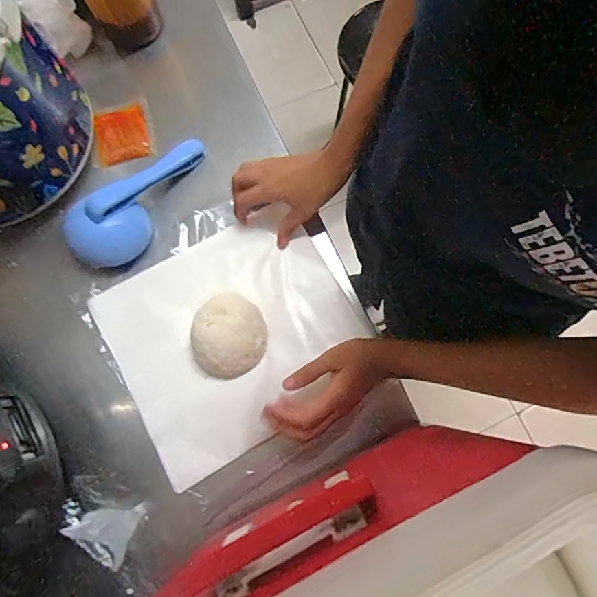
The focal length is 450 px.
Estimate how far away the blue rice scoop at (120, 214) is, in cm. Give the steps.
Opposite edges: (63, 233), (206, 153)
True span ≈ 19.8 cm
Span in the image = √((206 − 63)² + (233 − 153)²) = 164 px
Distance from the camera = focal length × true span ÷ span in the image = 450 × 19.8 ÷ 164 = 54.3 cm
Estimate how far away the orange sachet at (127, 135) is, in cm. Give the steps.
Opposite edges: (94, 142), (150, 127)
True span ≈ 7.7 cm
Span in the image = √((150 − 94)² + (142 − 127)²) = 58 px
Distance from the camera = focal length × true span ÷ span in the image = 450 × 7.7 ÷ 58 = 59.7 cm
